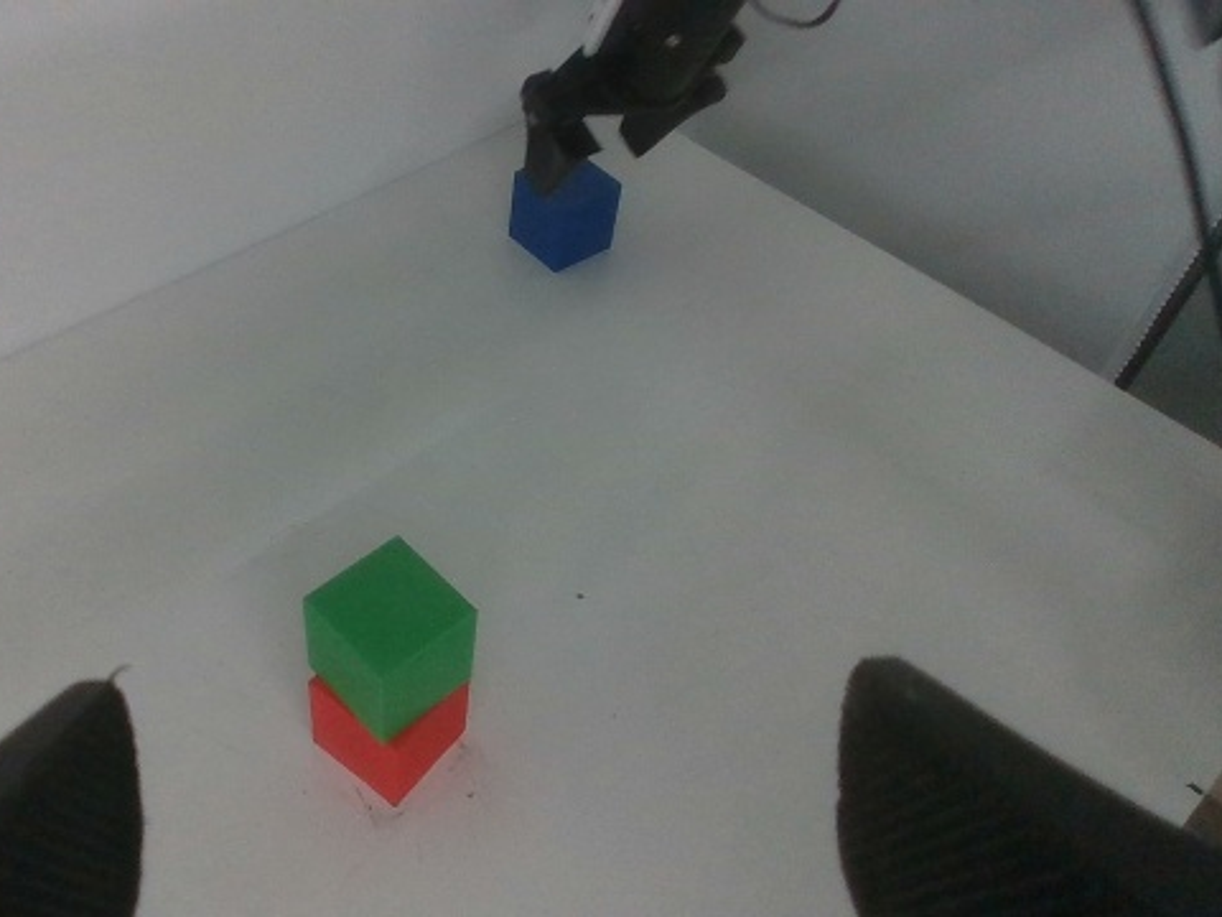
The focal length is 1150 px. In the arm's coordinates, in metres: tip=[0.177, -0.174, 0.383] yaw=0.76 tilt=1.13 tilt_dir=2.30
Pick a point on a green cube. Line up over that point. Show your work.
Green cube: at (385, 615)
Going straight down, the gripper lands: below the image
Error right in the image ≈ -0.018 m
Error up in the image ≈ 0.203 m
Image right, in the arm's axes = (cos(yaw), sin(yaw)) = (cos(0.76), sin(0.76)) = (0.725, 0.689)
Image up, in the arm's axes = (-sin(yaw), cos(yaw)) = (-0.689, 0.725)
Move = error right × image right + error up × image up = -0.018 × (0.725, 0.689) + 0.203 × (-0.689, 0.725) = (-0.153, 0.135) m
New position = tip + move = (0.177, -0.174) + (-0.153, 0.135) = (0.024, -0.039) m
Distance to move = √((-0.153)² + 0.135²) = 0.204 m
Already lined up (within 0.02 m)? 0.204 ≥ 0.02, so no
